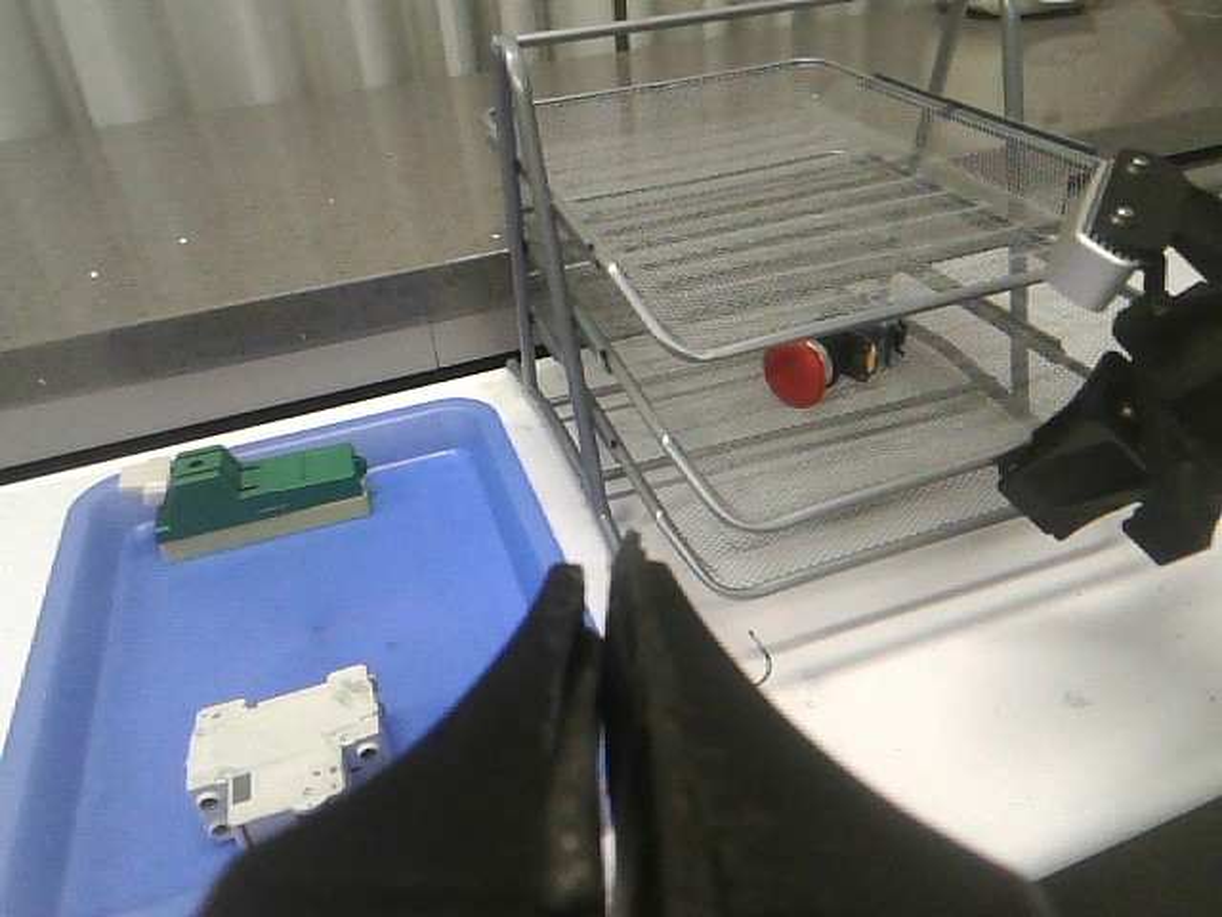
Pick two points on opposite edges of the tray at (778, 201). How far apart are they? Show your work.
Real size ~ 26.8 cm
Edge pixels: (576, 237), (1093, 156)
Size in the image = sqrt((1093 - 576)**2 + (237 - 156)**2) = 523 px
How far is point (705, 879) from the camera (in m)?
0.062
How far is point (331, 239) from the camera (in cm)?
72.8
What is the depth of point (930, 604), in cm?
47.8
